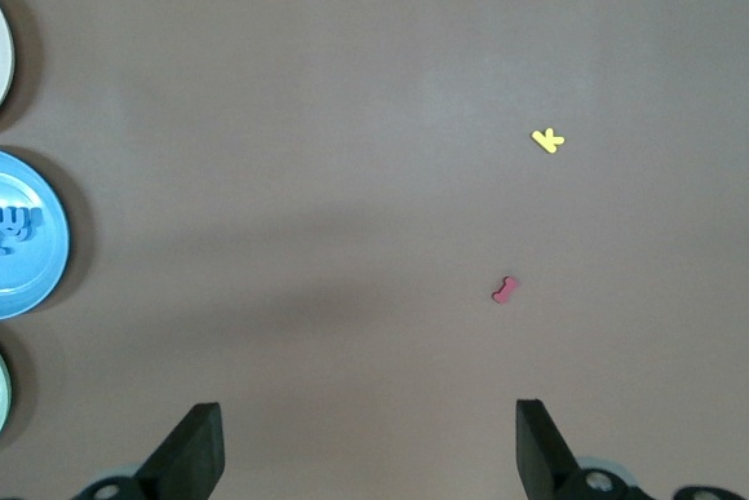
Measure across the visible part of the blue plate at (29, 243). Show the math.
Real span ≈ 16.1 cm
Edge pixels: (28, 167), (28, 309)
Span in the image = 309 - 167 = 142 px
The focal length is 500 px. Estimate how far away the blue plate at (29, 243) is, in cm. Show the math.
Depth = focal length * real span / span in the image = 500 * 16.1 / 142 = 56.7 cm
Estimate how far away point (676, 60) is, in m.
0.568
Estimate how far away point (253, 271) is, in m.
0.591
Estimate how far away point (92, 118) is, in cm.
56.2
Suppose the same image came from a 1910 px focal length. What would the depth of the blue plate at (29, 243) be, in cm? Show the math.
Depth = focal length * real span / span in the image = 1910 * 16.1 / 142 = 216.6 cm
